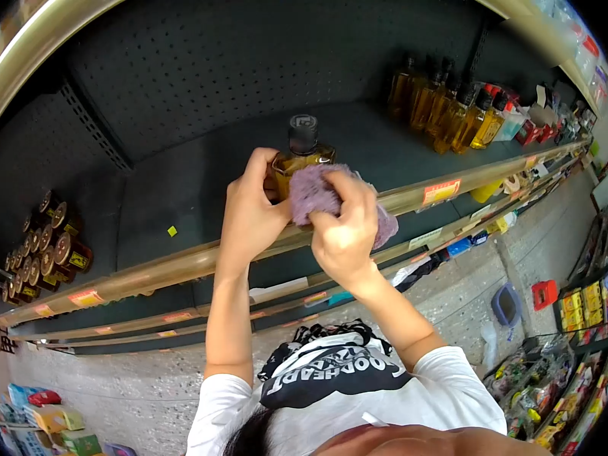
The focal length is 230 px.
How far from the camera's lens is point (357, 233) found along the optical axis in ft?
0.753

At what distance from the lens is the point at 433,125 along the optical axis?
0.387 meters

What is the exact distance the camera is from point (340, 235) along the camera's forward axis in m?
0.228

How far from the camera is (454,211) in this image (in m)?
0.722

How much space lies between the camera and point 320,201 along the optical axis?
21.7cm

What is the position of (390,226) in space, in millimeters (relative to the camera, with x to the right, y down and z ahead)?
(113, -2, 291)

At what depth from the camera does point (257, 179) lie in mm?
236

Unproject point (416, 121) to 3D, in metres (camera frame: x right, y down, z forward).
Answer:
(0.236, -0.219, 0.408)

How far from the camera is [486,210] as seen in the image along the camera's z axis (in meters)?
0.669

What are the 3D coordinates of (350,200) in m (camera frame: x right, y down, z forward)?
(0.044, -0.026, 0.217)

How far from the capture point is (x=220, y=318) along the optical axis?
10.92 inches

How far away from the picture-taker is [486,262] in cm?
149.0
